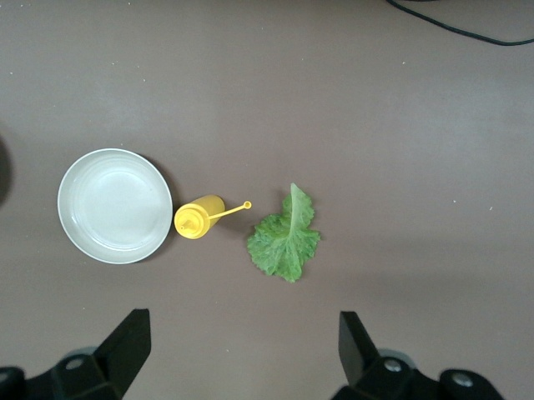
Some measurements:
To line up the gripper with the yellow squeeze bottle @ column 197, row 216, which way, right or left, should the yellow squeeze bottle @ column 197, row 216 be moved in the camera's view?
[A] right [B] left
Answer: [A]
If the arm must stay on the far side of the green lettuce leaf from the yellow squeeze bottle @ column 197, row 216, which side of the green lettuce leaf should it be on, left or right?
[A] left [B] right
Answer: [B]
